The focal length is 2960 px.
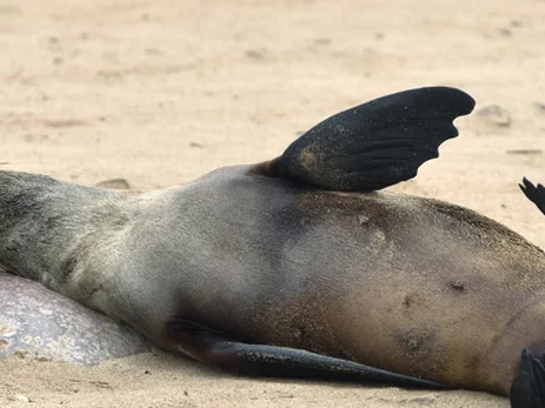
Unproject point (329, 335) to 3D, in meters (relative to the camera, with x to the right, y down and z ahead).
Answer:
(0.18, 0.41, 9.25)

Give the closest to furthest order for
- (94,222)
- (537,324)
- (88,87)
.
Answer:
(537,324) < (94,222) < (88,87)

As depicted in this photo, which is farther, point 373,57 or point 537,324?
point 373,57

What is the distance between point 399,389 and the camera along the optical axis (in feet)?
29.4

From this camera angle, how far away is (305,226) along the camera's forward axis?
956cm

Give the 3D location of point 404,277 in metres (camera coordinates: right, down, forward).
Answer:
(0.41, 0.23, 9.16)

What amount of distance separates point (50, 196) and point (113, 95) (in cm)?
649

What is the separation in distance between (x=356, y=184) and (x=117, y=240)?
3.12 feet

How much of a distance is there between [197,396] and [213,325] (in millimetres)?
611

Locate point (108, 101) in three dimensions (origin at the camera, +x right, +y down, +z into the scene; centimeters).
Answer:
(-95, -59, 1709)

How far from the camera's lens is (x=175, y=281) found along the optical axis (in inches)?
380

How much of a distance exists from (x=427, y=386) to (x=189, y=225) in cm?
126

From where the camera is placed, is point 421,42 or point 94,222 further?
point 421,42

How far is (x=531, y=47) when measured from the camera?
19990 mm

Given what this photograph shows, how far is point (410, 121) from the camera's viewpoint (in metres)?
9.65

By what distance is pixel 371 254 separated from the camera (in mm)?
9337

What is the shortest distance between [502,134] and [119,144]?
2.08 m

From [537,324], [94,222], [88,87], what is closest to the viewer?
[537,324]

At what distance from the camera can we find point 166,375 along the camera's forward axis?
31.4ft

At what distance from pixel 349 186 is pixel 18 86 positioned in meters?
8.12

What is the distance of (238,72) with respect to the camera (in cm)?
1830

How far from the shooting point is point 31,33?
787 inches

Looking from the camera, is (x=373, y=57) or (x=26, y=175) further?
(x=373, y=57)
